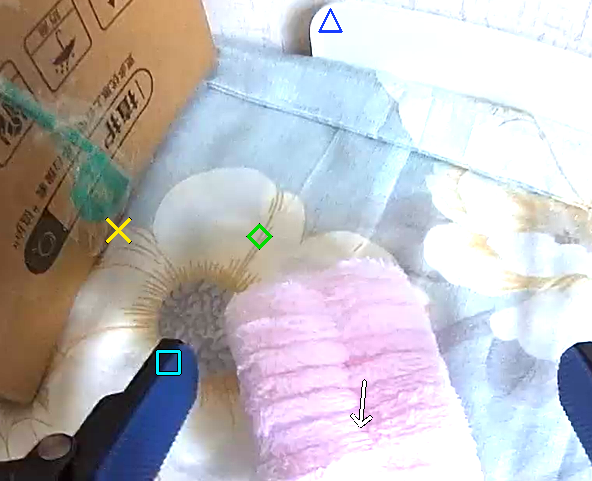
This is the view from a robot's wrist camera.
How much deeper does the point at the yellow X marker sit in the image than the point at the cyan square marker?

About 2.6in.

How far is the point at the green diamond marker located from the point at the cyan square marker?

About 2.6in.

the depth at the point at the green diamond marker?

About 6.4in.

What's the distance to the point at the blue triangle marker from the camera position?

About 6.7in.

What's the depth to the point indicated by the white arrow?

About 3.9in.

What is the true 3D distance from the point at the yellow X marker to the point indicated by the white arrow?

About 4.5in.

